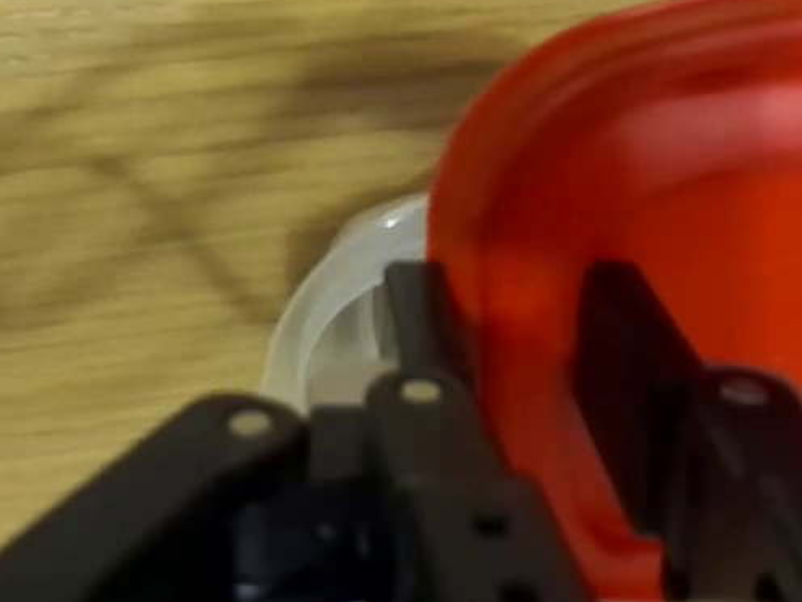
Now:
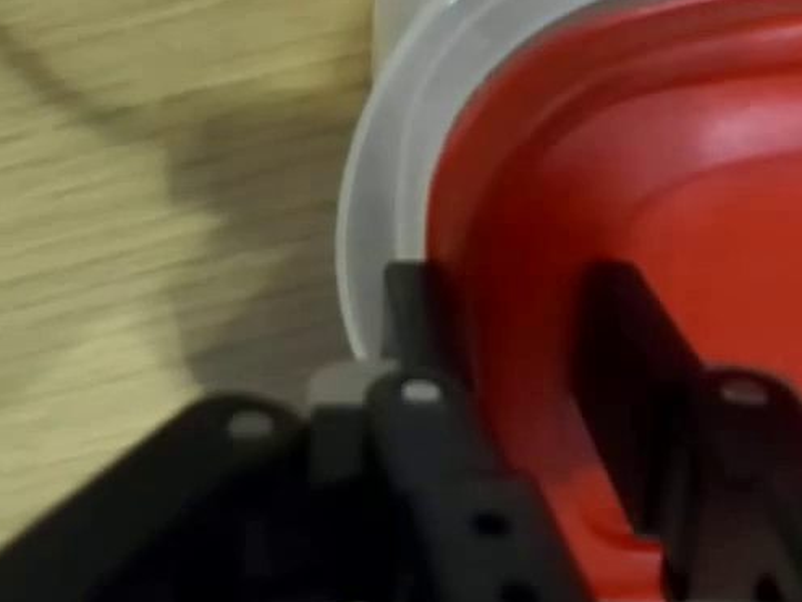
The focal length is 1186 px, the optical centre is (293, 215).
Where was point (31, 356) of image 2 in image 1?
[49, 495]
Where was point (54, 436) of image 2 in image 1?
hidden
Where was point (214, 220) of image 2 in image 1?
hidden
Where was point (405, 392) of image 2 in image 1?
on the gripper
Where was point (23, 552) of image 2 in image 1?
on the gripper
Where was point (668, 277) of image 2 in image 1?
moved
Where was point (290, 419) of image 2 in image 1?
on the gripper
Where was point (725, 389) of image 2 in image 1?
on the gripper
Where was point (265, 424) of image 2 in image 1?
on the gripper
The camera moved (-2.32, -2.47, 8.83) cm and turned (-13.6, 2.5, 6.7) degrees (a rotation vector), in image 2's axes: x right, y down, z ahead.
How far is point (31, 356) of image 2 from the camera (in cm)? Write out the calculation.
Same point in image 1: (49, 495)
Lens distortion: small
Corrected for the turn = (49, 495) rotated by (13.6, -2.5, -6.7) degrees = (20, 239)
Disparity in y = 239 - 356 = -117 px
Pixels from centre = 239 - 215 = 24 px
Depth = (focal length · move down - pixels from centre · move ahead) / disparity = (1186 · (-2.47) - 24 · 8.83) / (-117) = (-2929.42 - 211.92) / (-117) = -3141.34 / (-117) = 26.8 cm
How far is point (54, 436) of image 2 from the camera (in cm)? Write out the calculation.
Same point in image 1: hidden, so can't triangulate
Depth by eye ≈ 28.6 cm
